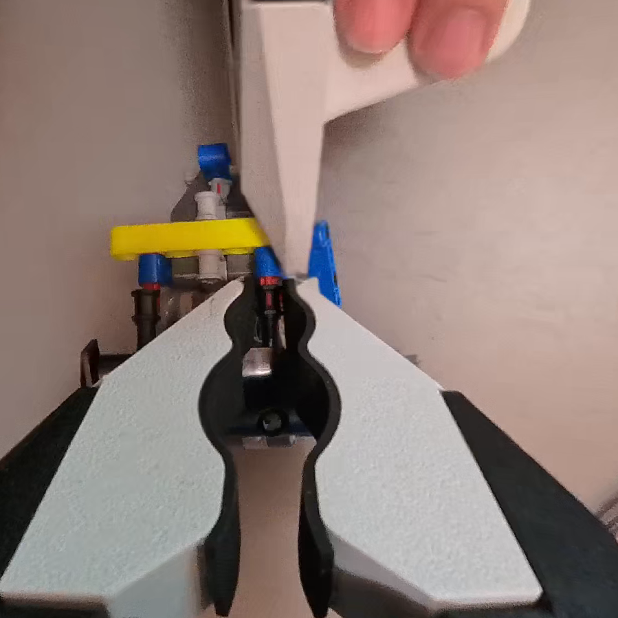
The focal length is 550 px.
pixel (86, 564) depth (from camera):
6.3 cm
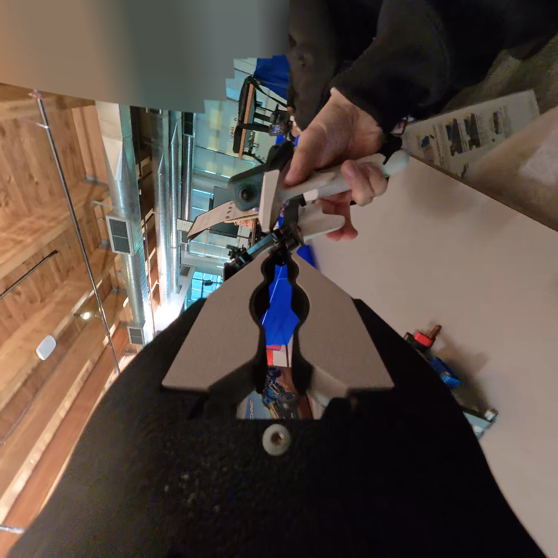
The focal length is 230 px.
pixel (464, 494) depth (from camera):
4.4 cm
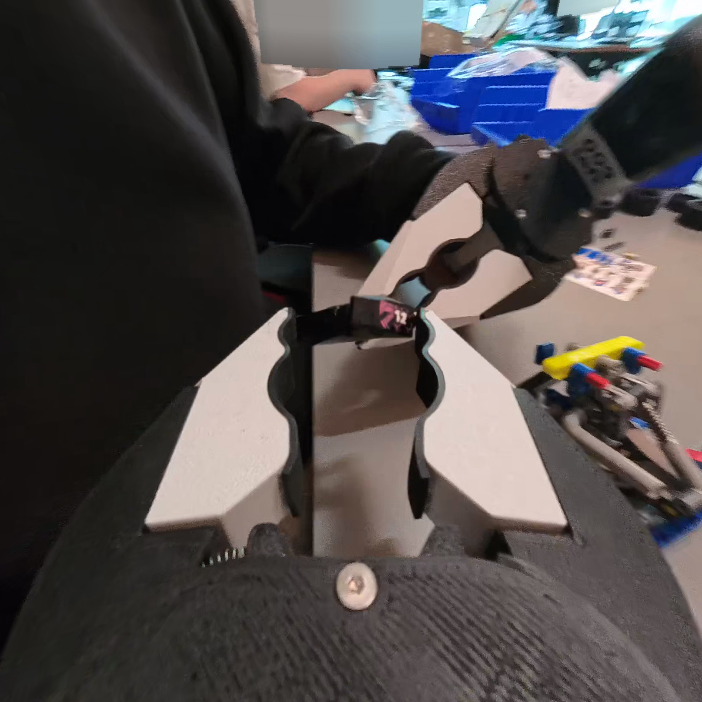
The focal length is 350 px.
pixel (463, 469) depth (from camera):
7.1 cm
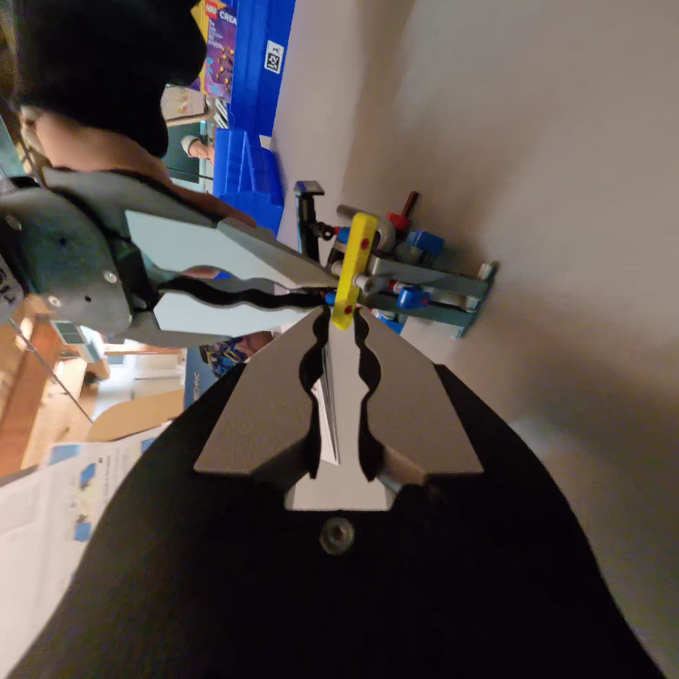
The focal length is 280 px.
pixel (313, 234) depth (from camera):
14.4 cm
